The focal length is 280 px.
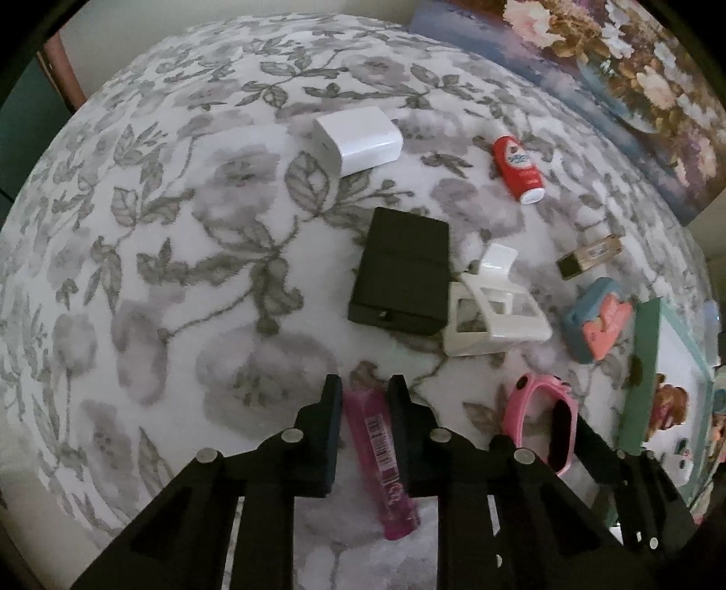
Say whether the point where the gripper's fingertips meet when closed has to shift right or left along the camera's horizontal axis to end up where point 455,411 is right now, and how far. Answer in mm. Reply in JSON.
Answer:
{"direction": "right", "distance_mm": 48}

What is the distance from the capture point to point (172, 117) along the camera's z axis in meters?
0.164

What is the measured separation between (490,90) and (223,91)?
0.271 meters

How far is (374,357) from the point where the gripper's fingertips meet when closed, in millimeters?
15

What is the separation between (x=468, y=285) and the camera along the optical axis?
11.1 cm

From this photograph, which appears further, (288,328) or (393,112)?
(393,112)

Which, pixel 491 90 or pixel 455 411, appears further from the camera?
pixel 491 90

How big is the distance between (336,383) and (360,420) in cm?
2.5

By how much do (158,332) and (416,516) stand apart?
16.7 centimetres

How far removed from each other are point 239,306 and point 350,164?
0.100 m

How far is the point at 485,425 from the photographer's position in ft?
0.431

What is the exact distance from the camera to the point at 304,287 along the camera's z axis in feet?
0.458

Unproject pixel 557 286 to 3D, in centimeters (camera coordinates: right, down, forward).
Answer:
(13.3, -1.8, 15.5)

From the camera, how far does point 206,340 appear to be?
128 mm

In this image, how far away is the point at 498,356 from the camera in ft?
0.462

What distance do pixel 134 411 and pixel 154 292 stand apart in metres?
0.072

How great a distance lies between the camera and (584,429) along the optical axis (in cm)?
11.2

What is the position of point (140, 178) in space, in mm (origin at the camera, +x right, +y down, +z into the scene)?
(-172, -104, 147)

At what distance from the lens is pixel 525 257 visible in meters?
0.157

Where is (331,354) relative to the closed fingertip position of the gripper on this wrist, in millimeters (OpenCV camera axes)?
(-14, -14, 3)

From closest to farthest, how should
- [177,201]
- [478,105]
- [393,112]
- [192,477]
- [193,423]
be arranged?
1. [192,477]
2. [193,423]
3. [177,201]
4. [393,112]
5. [478,105]

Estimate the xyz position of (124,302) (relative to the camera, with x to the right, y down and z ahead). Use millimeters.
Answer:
(-147, -6, 127)

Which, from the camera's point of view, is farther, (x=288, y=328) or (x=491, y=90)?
(x=491, y=90)

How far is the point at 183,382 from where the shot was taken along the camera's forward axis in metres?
0.122

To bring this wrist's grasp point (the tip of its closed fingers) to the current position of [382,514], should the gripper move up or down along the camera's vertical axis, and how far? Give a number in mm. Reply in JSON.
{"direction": "down", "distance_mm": 63}

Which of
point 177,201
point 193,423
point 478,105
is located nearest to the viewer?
point 193,423

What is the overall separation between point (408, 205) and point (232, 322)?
0.390ft
